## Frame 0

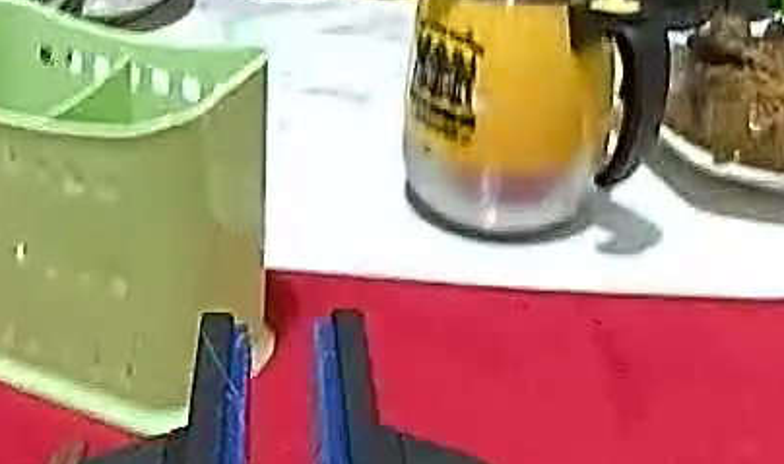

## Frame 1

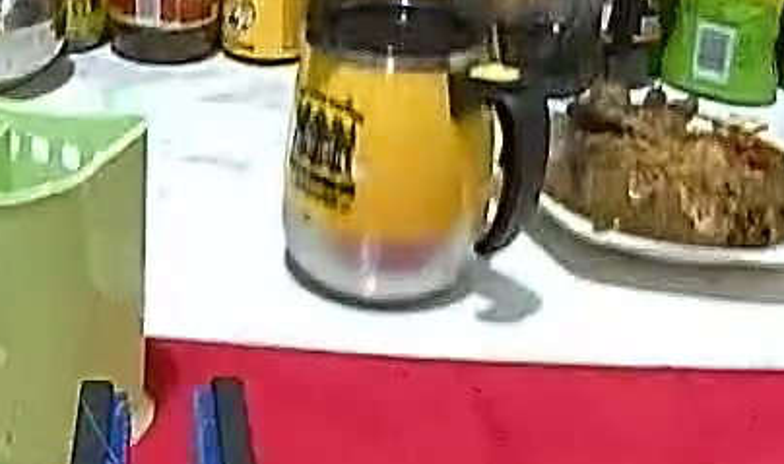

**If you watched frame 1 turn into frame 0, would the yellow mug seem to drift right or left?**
right

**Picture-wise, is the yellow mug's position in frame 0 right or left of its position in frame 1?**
right

